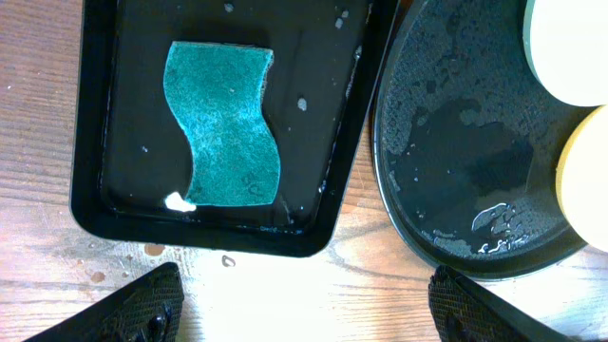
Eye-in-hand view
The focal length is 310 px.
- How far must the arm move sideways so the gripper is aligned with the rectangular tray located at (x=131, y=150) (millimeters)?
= 130 left
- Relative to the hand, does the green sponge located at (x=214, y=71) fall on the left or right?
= left
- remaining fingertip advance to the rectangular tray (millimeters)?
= 143
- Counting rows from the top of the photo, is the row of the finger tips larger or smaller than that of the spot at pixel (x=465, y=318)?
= smaller
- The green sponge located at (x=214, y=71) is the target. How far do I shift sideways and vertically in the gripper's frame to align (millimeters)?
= 67 left, 38 up
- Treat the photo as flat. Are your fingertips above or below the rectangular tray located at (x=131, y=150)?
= below
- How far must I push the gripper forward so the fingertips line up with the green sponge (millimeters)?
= 166
